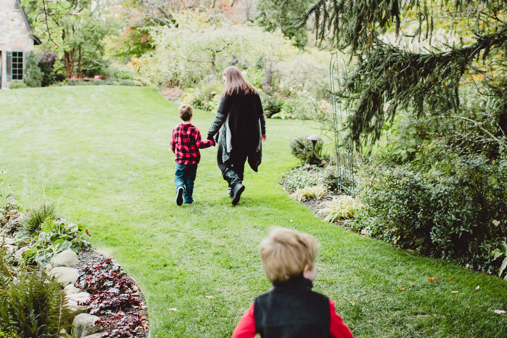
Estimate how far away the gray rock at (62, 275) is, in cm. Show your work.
Edge pixels: (49, 274), (79, 274)
Actual size ≈ 28.9 cm
Size in the image = 79 - 49 = 30 px
Focal length ≈ 450 px
Depth = focal length * actual size / size in the image = 450 * 28.9 / 30 = 433.5 cm
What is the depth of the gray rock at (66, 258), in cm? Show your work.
Edge pixels: (51, 264), (77, 255)
Actual size ≈ 28.6 cm
Size in the image = sqrt((77 - 51)^2 + (264 - 255)^2) = 28 px
Depth = focal length * actual size / size in the image = 450 * 28.6 / 28 = 459.6 cm
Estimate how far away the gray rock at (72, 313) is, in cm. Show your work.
Edge pixels: (61, 311), (85, 311)
Actual size ≈ 18.8 cm
Size in the image = 85 - 61 = 24 px
Depth = focal length * actual size / size in the image = 450 * 18.8 / 24 = 352.5 cm
